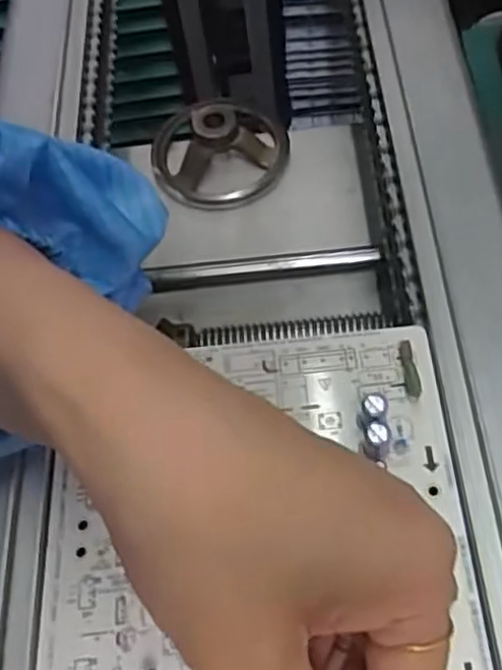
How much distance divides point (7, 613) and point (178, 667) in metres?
0.064

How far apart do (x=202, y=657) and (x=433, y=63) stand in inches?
12.36

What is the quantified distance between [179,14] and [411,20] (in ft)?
1.288

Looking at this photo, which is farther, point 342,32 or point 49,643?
point 342,32

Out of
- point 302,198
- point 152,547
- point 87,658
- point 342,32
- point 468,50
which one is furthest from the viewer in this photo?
point 342,32

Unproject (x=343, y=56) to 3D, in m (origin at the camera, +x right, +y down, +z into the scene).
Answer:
(0.088, -0.263, 0.631)

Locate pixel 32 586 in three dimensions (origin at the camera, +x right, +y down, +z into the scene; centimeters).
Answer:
(-8.0, 9.2, 26.0)

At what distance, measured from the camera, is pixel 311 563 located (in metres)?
0.152

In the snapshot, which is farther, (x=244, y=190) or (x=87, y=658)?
(x=244, y=190)

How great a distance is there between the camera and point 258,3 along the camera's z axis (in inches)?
23.22

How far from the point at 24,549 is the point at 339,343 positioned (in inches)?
5.78

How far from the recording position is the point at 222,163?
0.471 m

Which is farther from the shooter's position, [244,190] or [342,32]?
[342,32]

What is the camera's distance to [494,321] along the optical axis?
278 mm

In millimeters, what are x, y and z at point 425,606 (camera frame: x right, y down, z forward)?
(41, 64, 160)

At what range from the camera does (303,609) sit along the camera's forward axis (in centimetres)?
15.8

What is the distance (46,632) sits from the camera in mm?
255

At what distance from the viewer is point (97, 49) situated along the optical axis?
1.314 ft

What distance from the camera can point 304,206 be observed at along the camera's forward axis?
0.448m

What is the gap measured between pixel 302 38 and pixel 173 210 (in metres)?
0.264

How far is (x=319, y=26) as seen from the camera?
0.602m

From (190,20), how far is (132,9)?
5.8 centimetres

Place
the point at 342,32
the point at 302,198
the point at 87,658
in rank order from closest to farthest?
the point at 87,658
the point at 302,198
the point at 342,32
